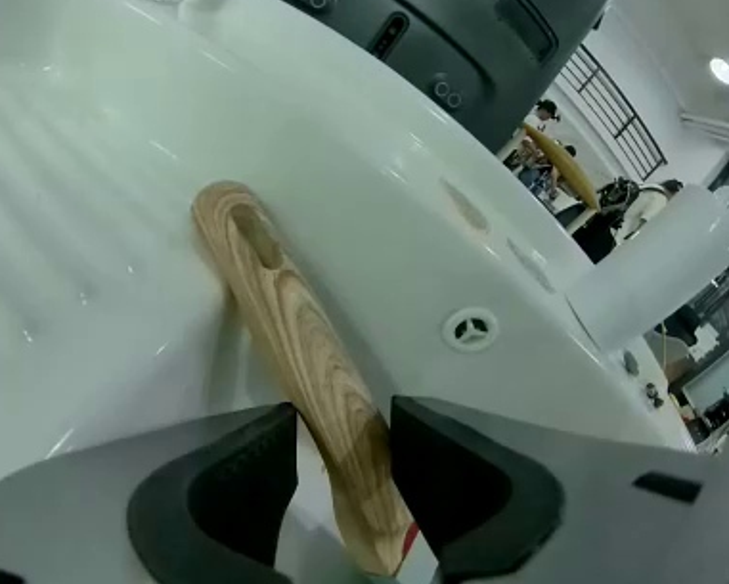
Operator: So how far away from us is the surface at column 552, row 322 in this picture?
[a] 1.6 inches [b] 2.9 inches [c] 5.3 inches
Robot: c
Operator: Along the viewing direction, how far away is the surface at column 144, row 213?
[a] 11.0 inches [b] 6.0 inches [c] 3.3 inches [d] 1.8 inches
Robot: c
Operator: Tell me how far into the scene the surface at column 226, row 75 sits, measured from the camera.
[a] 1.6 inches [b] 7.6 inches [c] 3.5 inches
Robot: c
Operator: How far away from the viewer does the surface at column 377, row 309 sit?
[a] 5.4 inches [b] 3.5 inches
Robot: a
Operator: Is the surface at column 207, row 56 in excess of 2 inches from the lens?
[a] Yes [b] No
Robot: a
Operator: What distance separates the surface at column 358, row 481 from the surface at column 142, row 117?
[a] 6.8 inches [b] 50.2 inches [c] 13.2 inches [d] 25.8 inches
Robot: a
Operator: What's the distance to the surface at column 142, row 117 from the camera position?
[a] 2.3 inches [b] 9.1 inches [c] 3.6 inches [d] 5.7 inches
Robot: c
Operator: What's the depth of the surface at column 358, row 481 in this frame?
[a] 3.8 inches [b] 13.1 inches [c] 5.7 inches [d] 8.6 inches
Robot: a
